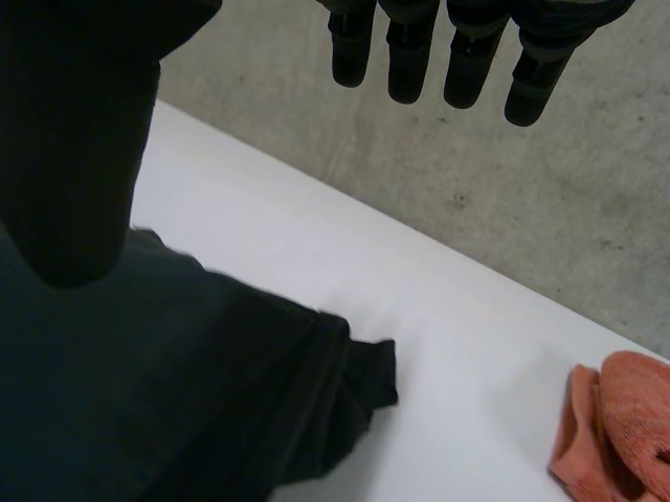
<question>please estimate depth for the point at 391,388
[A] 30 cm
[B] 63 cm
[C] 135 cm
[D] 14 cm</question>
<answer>A</answer>
